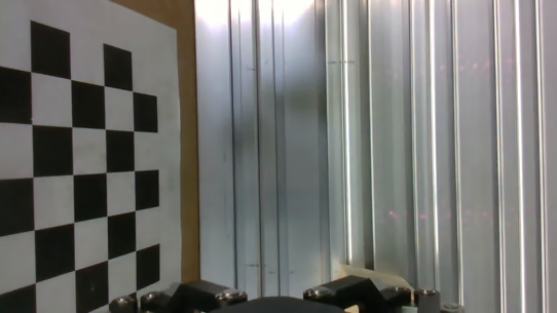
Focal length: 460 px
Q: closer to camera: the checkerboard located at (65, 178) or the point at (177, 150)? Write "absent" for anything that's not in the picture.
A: checkerboard located at (65, 178)
